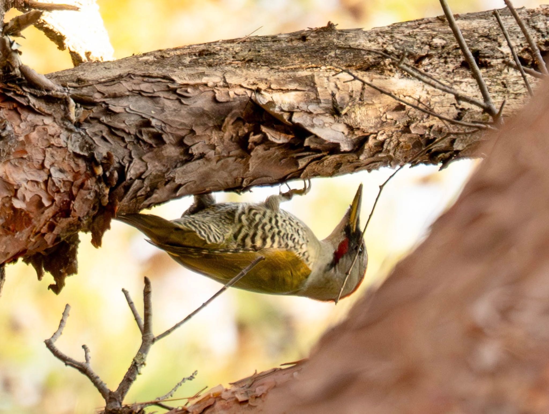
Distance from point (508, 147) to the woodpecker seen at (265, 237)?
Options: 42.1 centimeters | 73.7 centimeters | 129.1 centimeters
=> 42.1 centimeters
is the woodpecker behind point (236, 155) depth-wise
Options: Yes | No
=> Yes
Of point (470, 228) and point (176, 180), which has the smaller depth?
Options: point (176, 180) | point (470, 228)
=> point (470, 228)
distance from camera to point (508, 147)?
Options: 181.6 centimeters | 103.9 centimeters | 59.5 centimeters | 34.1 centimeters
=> 34.1 centimeters
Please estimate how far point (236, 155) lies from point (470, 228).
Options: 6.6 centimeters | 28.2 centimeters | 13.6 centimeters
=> 28.2 centimeters
